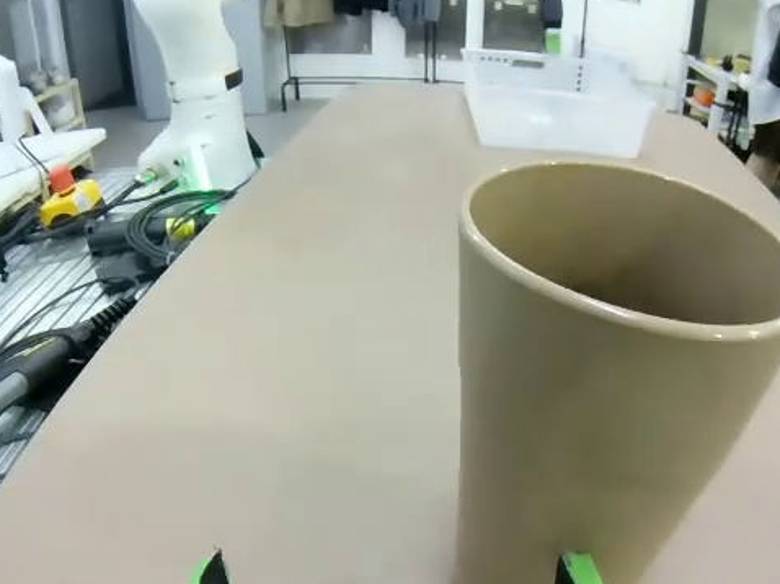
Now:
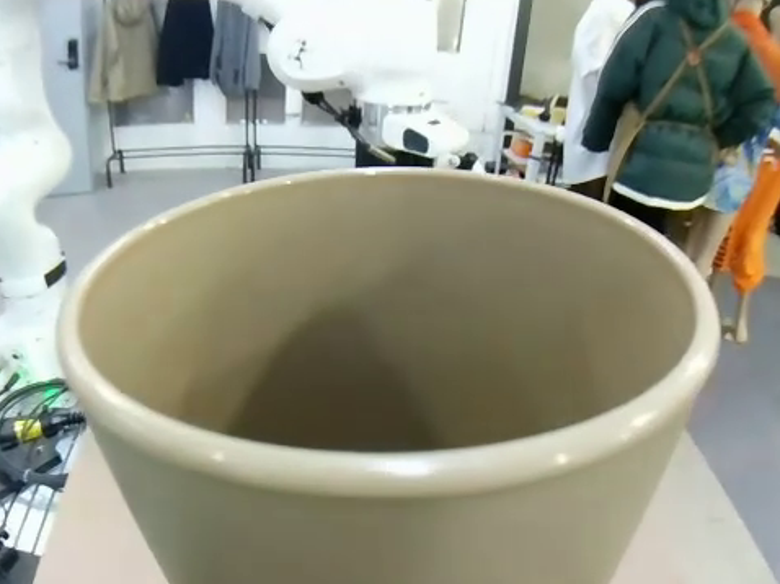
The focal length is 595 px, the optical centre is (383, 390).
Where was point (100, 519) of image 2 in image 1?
[247, 240]
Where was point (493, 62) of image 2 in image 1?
[674, 16]
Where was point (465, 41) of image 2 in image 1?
out of view
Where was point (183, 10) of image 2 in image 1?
out of view
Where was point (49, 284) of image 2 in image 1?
[229, 87]
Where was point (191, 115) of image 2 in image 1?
[369, 46]
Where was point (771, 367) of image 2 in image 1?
out of view
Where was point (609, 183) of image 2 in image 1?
out of view
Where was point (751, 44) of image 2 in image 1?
out of view
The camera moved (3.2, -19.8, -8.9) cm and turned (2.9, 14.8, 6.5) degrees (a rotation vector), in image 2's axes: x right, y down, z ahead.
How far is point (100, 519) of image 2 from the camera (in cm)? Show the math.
Match in image 1: (247, 240)
Lens distortion: too large to triangulate
Estimated depth: about 50.4 cm
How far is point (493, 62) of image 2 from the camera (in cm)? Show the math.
Match in image 1: (674, 16)
Lens distortion: too large to triangulate
Estimated depth: about 340.0 cm
